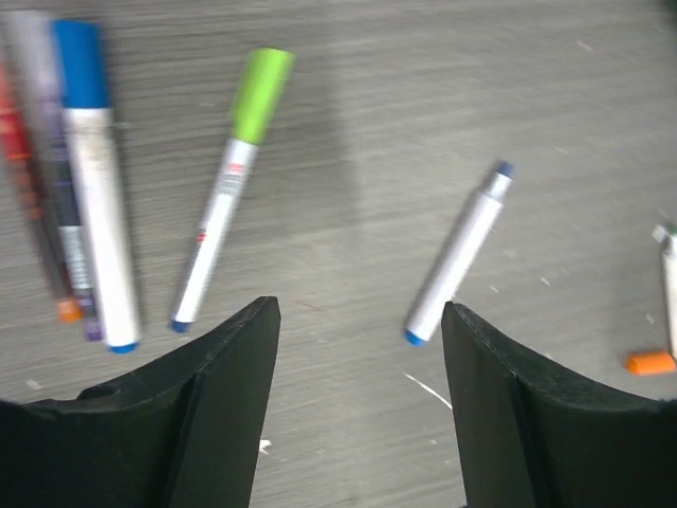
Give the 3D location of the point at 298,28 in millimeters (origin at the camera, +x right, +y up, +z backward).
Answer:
(-17, 98, -199)

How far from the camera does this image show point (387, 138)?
22.3 centimetres

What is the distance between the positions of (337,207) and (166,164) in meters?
0.081

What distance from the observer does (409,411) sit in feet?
0.937

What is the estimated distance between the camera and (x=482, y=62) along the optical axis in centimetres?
21.8

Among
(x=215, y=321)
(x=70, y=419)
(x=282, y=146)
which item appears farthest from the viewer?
(x=215, y=321)

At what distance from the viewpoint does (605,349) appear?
29.8cm

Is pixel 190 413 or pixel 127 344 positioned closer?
pixel 190 413

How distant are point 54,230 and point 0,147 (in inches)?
1.51

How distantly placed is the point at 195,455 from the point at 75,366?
192mm

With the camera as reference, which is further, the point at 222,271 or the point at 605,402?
the point at 222,271

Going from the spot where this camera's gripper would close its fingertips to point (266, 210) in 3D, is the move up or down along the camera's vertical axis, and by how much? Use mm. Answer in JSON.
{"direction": "up", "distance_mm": 40}

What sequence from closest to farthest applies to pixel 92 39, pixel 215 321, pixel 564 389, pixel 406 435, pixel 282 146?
1. pixel 564 389
2. pixel 92 39
3. pixel 282 146
4. pixel 215 321
5. pixel 406 435

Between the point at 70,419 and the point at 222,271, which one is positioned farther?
the point at 222,271

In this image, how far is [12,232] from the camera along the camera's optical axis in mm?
208

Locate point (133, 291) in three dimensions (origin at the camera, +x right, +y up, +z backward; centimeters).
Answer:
(-9.7, -1.8, -22.3)

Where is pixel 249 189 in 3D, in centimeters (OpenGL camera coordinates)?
(-4.2, 3.0, -22.0)

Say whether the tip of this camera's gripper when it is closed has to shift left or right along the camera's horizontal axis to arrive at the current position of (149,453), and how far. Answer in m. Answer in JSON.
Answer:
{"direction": "left", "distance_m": 0.032}

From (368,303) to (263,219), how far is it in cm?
7.4

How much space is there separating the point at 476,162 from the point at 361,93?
0.232ft

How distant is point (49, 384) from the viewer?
236 mm

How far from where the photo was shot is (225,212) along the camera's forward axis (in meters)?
0.212

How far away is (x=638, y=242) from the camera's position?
273 mm

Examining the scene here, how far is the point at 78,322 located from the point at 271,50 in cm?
15.8

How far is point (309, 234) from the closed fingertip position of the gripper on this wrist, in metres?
0.091

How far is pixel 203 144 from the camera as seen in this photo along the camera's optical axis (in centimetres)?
20.9

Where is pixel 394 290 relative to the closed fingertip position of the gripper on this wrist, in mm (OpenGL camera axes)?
(25, -1, -104)
